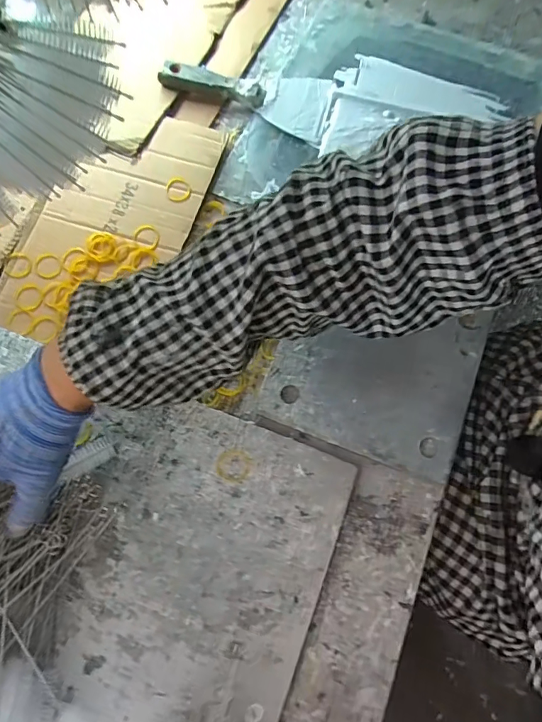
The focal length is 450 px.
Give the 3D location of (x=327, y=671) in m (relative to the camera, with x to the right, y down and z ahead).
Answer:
(0.047, 0.259, 0.374)

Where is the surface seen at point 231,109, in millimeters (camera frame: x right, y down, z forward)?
(-48, -304, 543)

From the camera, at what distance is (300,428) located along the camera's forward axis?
1.419ft

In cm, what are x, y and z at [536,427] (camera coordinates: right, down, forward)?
(26.6, 6.6, 45.0)

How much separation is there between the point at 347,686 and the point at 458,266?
0.346 metres

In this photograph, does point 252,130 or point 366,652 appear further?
point 252,130

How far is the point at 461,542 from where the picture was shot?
0.458 meters

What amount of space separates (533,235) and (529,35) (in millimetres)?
510

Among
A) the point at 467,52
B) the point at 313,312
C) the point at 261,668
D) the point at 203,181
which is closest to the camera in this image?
the point at 313,312

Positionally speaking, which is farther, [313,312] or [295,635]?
[295,635]

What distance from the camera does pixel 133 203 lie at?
498 mm

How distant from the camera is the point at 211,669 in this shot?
1.190 feet

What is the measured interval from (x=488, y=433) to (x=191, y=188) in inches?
16.42

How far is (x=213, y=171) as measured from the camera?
1.684 feet

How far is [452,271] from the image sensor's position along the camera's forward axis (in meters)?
0.252

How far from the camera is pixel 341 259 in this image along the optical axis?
0.277 meters

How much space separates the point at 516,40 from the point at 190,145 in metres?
0.429

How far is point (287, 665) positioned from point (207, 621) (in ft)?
0.243

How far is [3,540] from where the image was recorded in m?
0.347

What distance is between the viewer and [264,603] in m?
0.380

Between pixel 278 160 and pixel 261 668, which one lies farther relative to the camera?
pixel 278 160

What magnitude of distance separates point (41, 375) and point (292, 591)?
0.877ft

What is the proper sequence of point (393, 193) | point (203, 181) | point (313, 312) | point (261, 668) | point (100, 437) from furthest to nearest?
point (203, 181) → point (100, 437) → point (261, 668) → point (313, 312) → point (393, 193)
